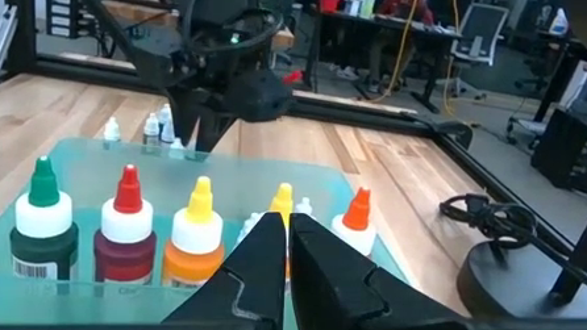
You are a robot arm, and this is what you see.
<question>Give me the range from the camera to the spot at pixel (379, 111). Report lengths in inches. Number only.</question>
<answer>33.2</answer>
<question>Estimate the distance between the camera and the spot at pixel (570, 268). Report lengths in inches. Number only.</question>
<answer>13.9</answer>
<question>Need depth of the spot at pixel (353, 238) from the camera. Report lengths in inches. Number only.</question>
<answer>9.8</answer>
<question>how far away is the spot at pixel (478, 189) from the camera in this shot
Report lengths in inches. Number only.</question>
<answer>24.6</answer>
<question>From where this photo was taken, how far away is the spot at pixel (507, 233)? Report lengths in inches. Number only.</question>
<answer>16.9</answer>
